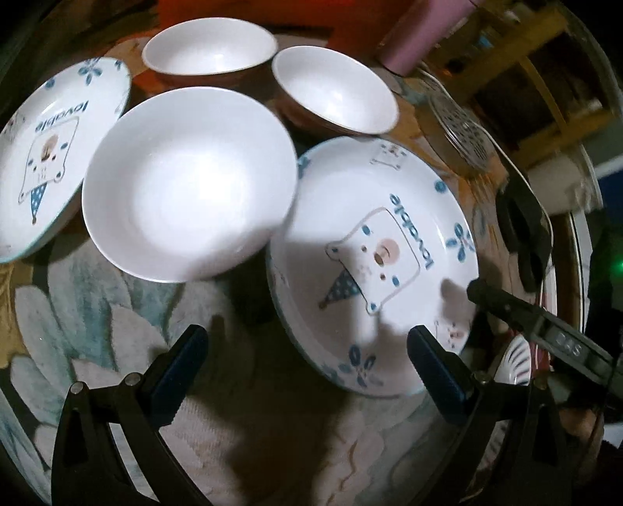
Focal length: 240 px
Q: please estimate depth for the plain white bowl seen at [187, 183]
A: 13 centimetres
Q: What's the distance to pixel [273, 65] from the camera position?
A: 13 centimetres
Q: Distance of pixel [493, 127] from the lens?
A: 42 centimetres
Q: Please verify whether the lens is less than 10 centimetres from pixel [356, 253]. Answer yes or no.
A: no
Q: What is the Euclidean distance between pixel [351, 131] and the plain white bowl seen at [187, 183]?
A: 11 centimetres
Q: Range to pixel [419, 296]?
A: 19 centimetres
